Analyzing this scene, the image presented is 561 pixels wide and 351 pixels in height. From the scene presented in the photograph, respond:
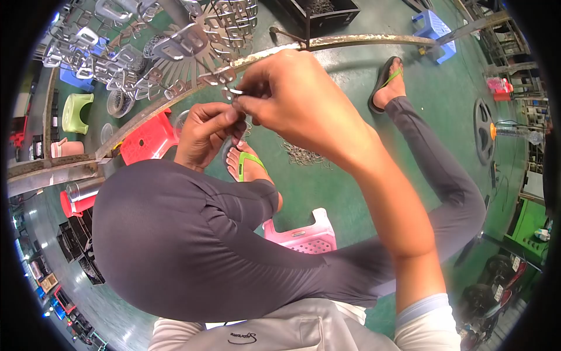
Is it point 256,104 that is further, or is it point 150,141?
point 150,141

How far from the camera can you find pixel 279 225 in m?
0.617

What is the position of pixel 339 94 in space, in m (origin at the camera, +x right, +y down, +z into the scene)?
(0.047, -0.067, 0.137)

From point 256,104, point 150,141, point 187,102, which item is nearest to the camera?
point 256,104

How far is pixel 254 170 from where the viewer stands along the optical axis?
1.675 feet

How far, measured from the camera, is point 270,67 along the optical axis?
5.08 inches

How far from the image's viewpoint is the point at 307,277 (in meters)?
0.322

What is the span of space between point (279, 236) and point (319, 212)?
0.172m

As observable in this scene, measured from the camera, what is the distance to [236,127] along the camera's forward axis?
24.8 cm

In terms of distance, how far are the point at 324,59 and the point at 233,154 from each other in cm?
46.6

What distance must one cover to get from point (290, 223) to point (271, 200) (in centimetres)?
20.9

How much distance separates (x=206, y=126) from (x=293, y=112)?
0.140m

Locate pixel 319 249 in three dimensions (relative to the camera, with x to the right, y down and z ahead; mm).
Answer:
(110, 229, 500)

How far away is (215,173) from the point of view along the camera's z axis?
568mm

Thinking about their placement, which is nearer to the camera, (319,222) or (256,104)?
(256,104)

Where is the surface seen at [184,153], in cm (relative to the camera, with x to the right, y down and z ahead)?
(-14.7, -3.0, 23.7)

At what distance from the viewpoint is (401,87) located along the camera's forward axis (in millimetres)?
485

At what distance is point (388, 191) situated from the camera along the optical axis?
151 mm

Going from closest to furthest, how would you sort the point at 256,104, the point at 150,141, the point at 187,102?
1. the point at 256,104
2. the point at 150,141
3. the point at 187,102

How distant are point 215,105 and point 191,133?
5.2 centimetres

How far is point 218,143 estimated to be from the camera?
28.2 centimetres

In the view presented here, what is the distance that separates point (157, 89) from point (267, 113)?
251 mm
